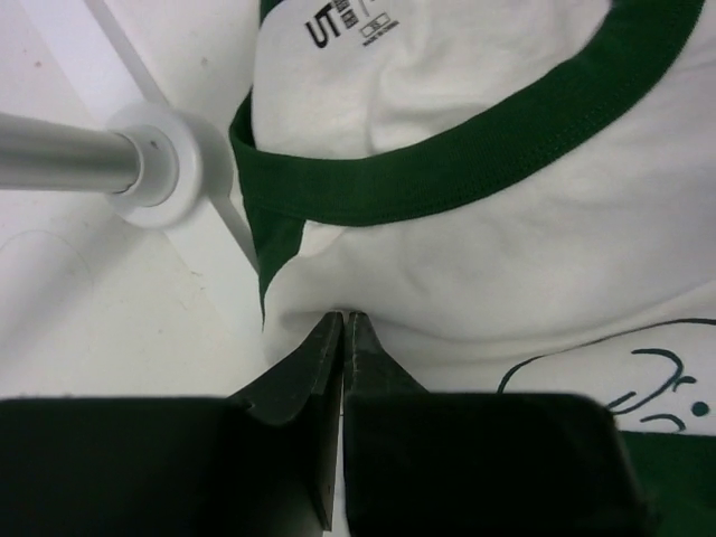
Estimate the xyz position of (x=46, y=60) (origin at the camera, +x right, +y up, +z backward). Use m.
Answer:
(-0.168, 0.114, -0.230)

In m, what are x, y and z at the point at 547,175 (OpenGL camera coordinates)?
(0.060, 0.032, -0.141)

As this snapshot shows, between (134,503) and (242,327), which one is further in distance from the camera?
(242,327)

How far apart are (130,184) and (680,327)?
211 millimetres

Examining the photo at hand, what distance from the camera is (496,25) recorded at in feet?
0.483

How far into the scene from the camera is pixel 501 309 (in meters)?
0.150

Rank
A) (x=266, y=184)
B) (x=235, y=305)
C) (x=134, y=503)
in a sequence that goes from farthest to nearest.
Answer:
1. (x=235, y=305)
2. (x=266, y=184)
3. (x=134, y=503)

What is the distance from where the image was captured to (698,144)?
13.2 centimetres

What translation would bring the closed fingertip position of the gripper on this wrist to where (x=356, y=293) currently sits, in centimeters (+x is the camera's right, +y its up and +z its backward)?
(0.4, 0.9, -0.9)

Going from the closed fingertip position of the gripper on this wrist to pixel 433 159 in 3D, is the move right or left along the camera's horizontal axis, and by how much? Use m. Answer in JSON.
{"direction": "right", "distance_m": 0.031}

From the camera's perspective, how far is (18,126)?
13.2cm

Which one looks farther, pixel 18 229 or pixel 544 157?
pixel 18 229

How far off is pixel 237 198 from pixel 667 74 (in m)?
0.177

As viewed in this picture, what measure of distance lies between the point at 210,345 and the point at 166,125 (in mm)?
115

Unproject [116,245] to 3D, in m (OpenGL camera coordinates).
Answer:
(-0.136, 0.016, -0.242)

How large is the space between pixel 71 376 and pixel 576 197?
296 millimetres

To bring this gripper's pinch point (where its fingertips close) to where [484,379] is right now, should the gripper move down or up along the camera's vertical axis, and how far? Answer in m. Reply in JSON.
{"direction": "down", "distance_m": 0.022}

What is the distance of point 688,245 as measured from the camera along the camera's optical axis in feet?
0.455

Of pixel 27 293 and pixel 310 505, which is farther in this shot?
pixel 27 293

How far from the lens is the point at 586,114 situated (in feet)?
0.450

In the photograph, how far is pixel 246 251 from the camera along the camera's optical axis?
0.676 feet

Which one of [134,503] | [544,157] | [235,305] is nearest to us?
[134,503]

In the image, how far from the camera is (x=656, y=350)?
5.76 inches

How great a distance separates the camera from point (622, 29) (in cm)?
13.5

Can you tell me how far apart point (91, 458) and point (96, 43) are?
0.767 feet

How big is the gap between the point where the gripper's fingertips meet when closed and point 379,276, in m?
0.021

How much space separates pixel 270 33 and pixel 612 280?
0.497ft
